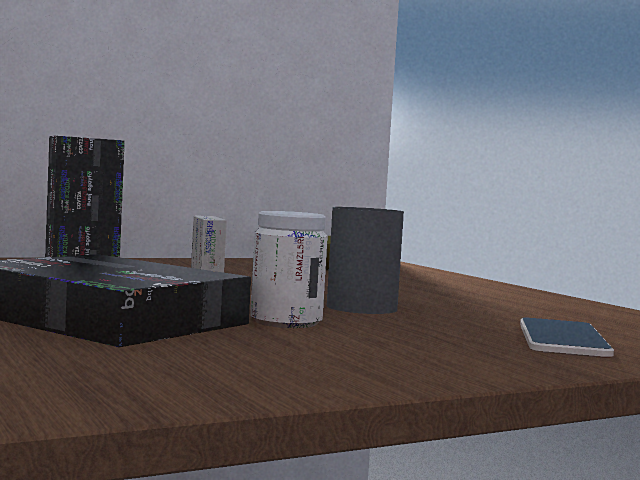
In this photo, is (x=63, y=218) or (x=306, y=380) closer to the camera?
(x=306, y=380)

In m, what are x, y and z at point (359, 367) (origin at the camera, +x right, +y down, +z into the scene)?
(0.030, 0.098, 0.673)

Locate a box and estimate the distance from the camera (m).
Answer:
[120, 298], 0.691 m

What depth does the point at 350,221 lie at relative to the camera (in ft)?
3.057

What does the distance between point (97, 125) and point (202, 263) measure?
370mm

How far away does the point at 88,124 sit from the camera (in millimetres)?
1315

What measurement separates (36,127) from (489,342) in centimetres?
78.0

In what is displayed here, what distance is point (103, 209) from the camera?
3.626ft

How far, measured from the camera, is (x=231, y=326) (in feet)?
2.652

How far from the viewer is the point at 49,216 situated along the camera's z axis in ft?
3.581

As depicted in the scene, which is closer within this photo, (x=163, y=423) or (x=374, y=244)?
(x=163, y=423)

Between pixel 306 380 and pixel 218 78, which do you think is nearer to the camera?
pixel 306 380

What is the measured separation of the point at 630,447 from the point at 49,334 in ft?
9.835

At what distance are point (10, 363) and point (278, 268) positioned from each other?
27.0 cm

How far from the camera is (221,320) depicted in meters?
0.796

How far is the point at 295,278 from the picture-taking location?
81.3cm

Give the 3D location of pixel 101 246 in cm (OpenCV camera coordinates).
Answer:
(-27.5, 0.8, 110.8)

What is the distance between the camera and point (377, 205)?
5.200 feet
